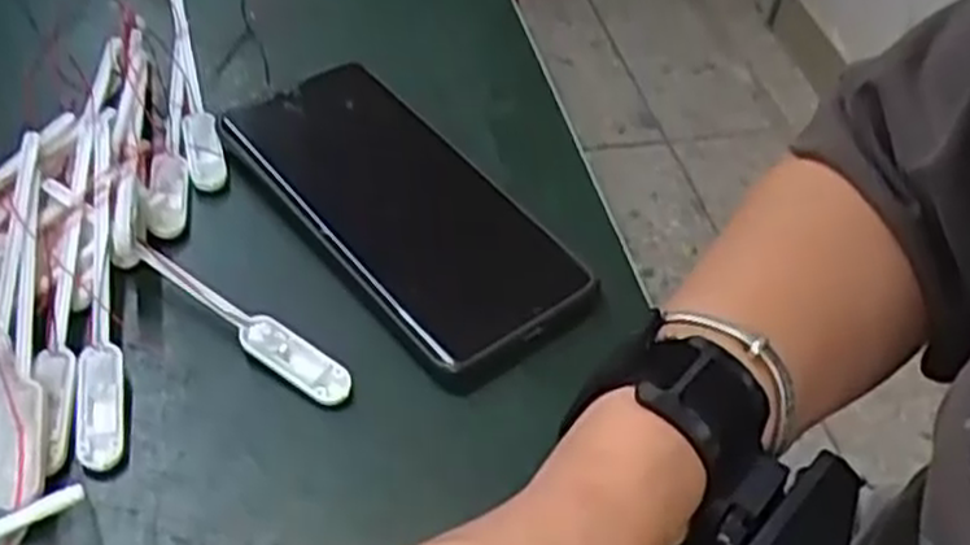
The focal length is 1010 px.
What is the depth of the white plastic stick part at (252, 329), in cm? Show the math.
Edges: (44, 184), (348, 397)
Real span ≈ 13.4 cm
Span in the image = √((348 - 44)² + (397 - 184)²) = 371 px
Distance = focal length · real span / span in the image = 1010 · 13.4 / 371 = 36.5 cm
